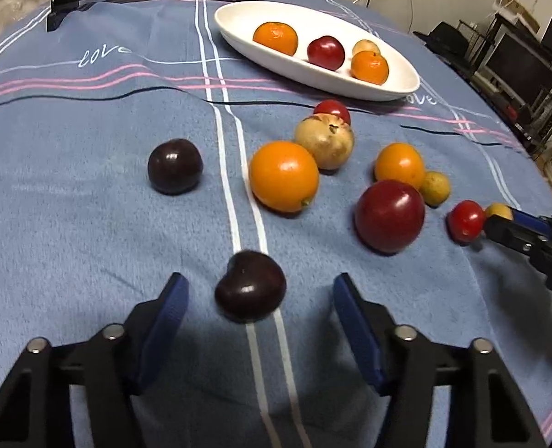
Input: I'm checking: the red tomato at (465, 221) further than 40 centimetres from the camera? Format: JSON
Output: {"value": false}
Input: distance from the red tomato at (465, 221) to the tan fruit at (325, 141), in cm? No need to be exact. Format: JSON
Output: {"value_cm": 12}
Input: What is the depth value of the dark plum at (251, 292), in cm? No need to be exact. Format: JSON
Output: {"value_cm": 11}
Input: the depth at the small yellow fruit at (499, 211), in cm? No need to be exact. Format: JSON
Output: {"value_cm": 17}
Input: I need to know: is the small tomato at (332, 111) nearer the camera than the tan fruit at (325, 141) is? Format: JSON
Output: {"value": false}
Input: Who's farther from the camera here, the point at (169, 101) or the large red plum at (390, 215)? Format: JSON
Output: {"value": "point at (169, 101)"}
